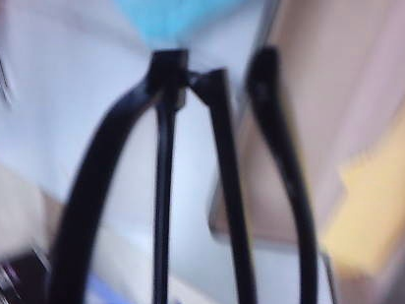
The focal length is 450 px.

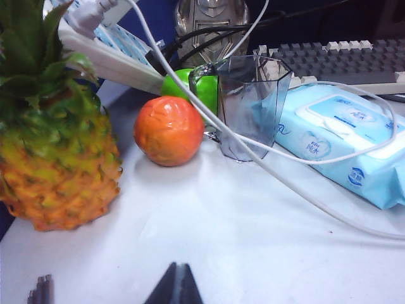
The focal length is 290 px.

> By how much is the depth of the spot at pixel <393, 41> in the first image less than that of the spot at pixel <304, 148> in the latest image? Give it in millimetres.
130
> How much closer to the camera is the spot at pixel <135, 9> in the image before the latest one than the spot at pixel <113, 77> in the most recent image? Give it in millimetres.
51
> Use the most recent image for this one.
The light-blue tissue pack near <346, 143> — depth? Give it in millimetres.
290
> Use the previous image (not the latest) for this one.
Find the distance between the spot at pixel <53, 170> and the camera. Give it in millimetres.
462
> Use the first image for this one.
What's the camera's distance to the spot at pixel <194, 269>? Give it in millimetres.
335
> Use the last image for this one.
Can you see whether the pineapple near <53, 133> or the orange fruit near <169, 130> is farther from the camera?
orange fruit
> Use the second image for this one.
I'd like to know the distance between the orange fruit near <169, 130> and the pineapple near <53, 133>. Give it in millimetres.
109
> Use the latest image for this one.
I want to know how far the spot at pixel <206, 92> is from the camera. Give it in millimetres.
353
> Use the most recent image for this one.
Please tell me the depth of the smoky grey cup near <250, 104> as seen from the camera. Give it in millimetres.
291
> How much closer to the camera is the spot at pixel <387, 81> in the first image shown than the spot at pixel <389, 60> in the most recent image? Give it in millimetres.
257
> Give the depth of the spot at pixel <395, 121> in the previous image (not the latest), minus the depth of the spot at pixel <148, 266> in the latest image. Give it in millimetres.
-32
